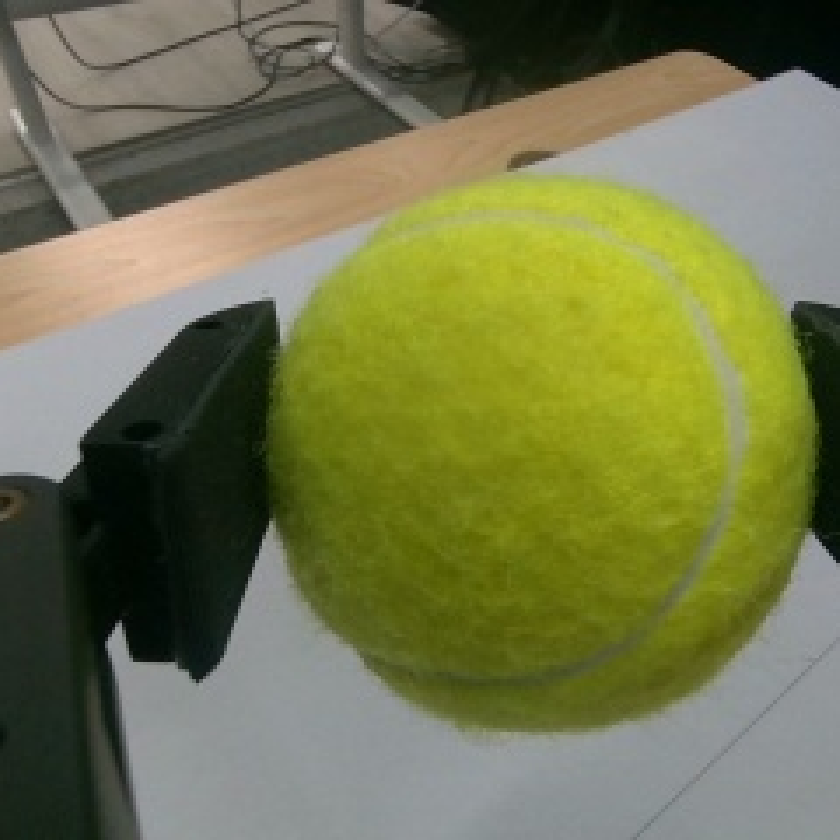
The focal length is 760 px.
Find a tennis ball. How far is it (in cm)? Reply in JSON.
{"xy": [540, 442], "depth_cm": 7.9}
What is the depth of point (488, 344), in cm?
8.1
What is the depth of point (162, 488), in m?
0.074
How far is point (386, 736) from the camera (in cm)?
23.1
